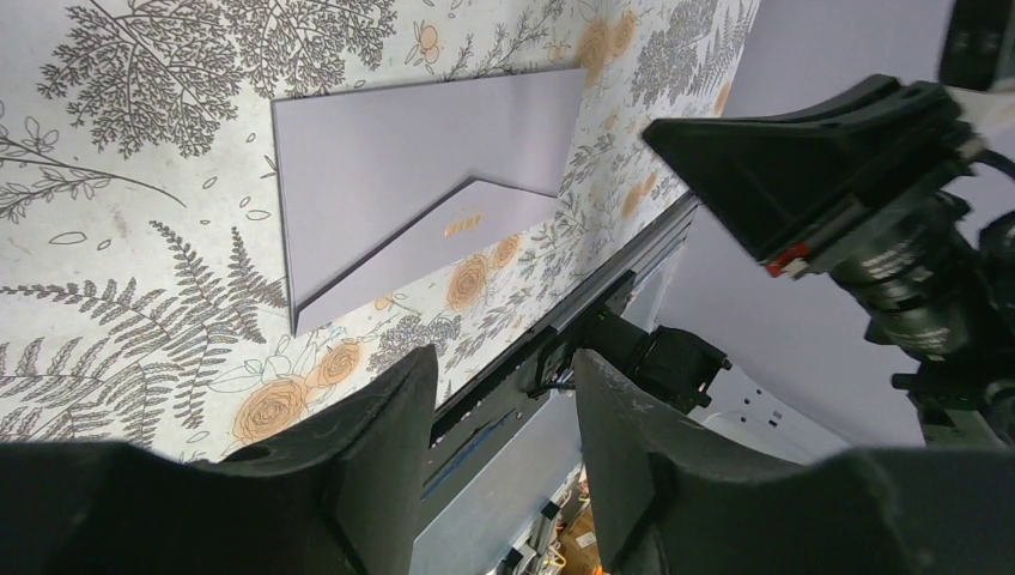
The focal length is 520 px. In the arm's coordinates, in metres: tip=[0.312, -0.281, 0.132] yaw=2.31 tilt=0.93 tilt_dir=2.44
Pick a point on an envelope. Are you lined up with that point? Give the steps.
Envelope: pixel (420, 167)
Where the gripper would land if lowered vertically: (262, 212)
Offset right in the picture ≈ 0.083 m
Offset up in the picture ≈ -0.017 m, ignoring height (the point only appears above the landing spot because of the viewpoint)
Picture right, in the arm's axes = (cos(yaw), sin(yaw)) = (cos(2.31), sin(2.31)) = (-0.674, 0.739)
Picture up, in the arm's axes = (-sin(yaw), cos(yaw)) = (-0.739, -0.674)
Move = offset right × picture right + offset up × picture up = 0.083 × (-0.674, 0.739) + (-0.017) × (-0.739, -0.674) = (-0.043, 0.073) m
Goal = tip + move = (0.312, -0.281) + (-0.043, 0.073) = (0.269, -0.208) m
Length of the move = √((-0.043)² + 0.073²) = 0.085 m
Lined up (within 0.02 m)? 0.085 ≥ 0.02, so no
